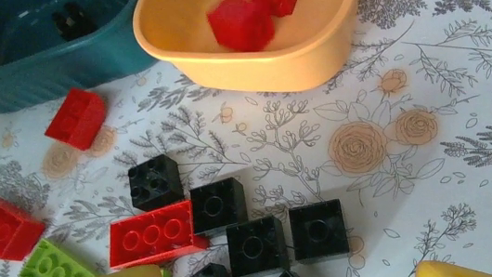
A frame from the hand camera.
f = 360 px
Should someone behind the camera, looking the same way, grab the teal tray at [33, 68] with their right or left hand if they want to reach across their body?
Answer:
Right.
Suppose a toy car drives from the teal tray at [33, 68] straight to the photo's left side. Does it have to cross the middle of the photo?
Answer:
No.
